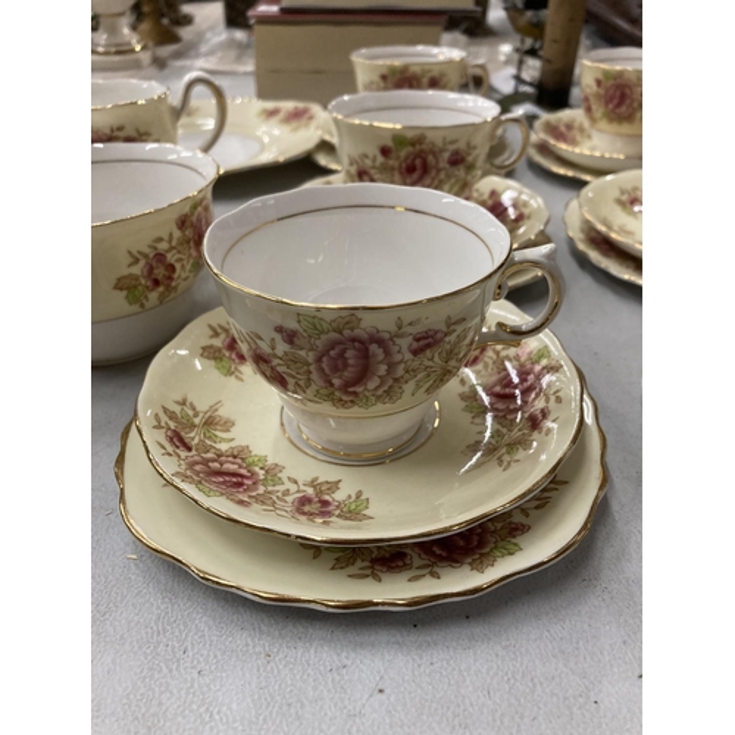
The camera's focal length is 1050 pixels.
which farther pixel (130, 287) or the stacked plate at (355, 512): pixel (130, 287)
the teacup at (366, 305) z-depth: 38.3 cm
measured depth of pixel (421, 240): 42.8 cm
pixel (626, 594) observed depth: 34.2 cm
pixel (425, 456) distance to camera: 38.7 cm
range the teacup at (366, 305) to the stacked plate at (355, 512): 7.6 cm
